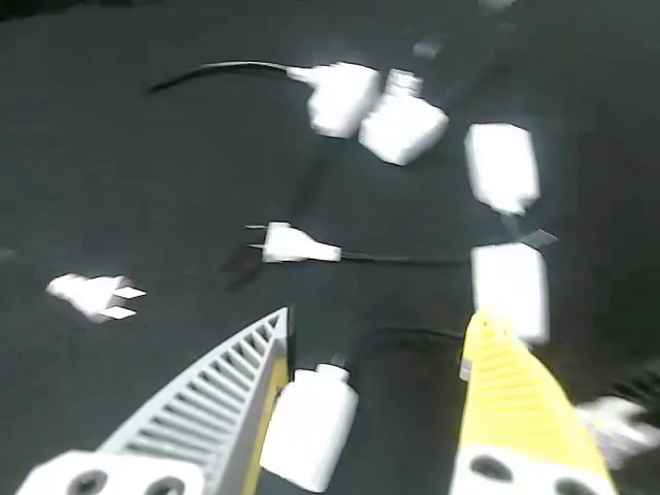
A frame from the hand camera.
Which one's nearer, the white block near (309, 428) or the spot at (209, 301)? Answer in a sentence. The white block near (309, 428) and the spot at (209, 301) differ in depth, and the closer of them is the white block near (309, 428).
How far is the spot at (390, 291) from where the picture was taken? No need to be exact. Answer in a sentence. The distance from the camera to the spot at (390, 291) is 27cm.
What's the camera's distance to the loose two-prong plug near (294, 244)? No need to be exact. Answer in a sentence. The distance between the lens and the loose two-prong plug near (294, 244) is 28cm.
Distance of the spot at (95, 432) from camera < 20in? Yes
